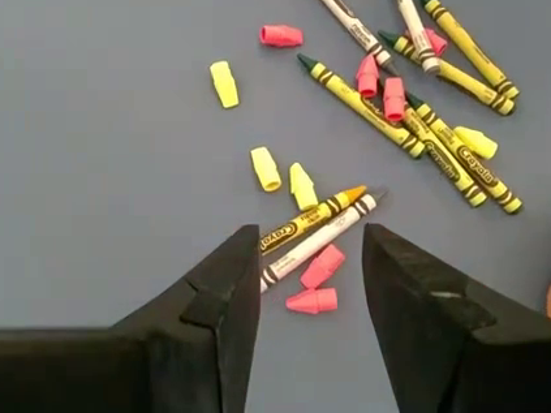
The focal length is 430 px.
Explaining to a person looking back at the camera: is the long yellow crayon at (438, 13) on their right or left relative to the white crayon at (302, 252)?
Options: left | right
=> left
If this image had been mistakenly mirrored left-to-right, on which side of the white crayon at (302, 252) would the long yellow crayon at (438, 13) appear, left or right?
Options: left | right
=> left
